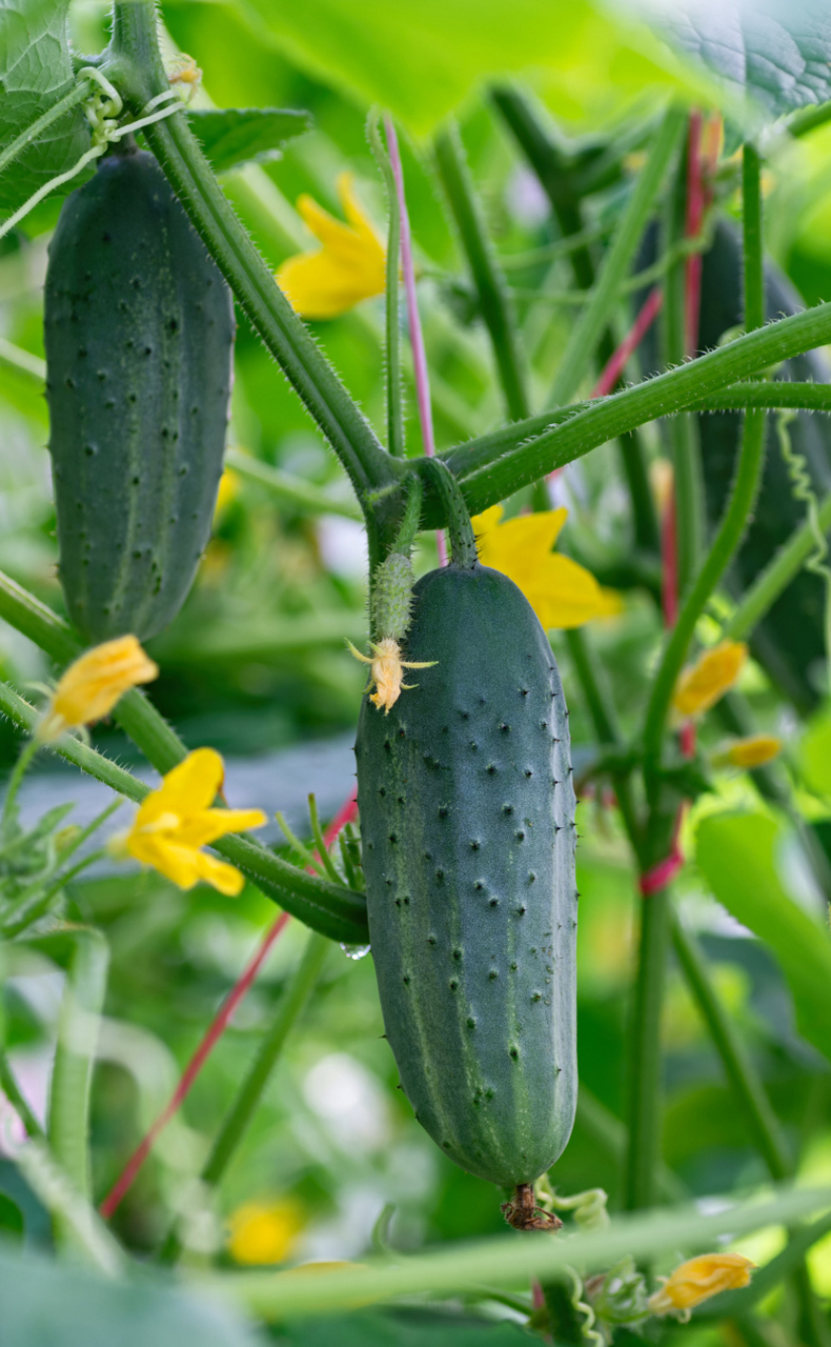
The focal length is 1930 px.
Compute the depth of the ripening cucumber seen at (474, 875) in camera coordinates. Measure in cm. 33.6
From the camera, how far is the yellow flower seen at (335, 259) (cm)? 46.8
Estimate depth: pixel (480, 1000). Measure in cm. 33.4
